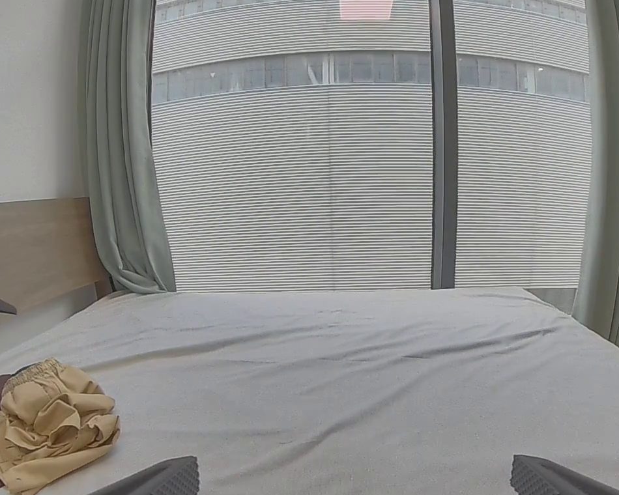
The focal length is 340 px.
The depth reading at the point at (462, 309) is 111.6 cm.
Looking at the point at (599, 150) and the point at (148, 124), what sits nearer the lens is the point at (599, 150).
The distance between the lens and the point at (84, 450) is 46.2 cm.
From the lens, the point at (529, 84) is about 129.2 cm away.
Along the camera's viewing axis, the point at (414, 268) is 156.1 cm out.
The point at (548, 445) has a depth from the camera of 39.6 cm.
